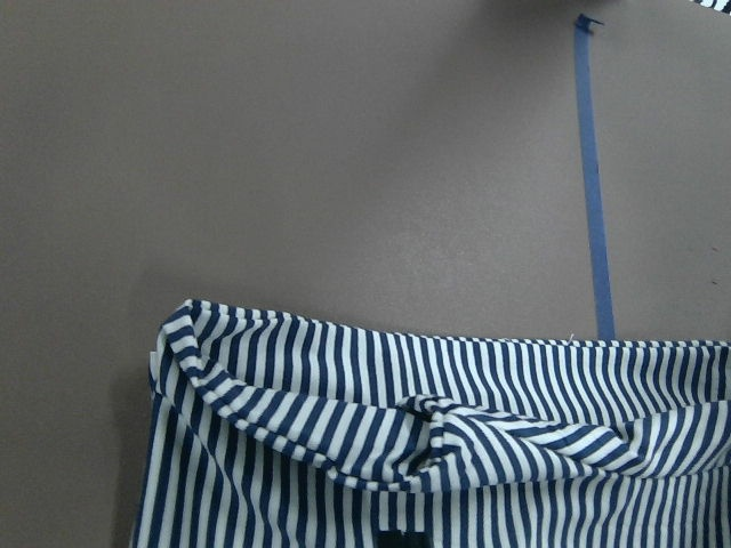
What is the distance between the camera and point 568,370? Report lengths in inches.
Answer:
It's roughly 9.3in from the lens.
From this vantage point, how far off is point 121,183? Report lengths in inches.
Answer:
The camera is 8.4in from point 121,183.
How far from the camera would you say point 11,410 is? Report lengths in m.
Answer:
It's 0.176m away.
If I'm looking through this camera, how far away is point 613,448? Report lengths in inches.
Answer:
I'd say 8.8in.
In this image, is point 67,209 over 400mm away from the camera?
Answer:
Nope.
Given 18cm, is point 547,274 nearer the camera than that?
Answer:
Nope.
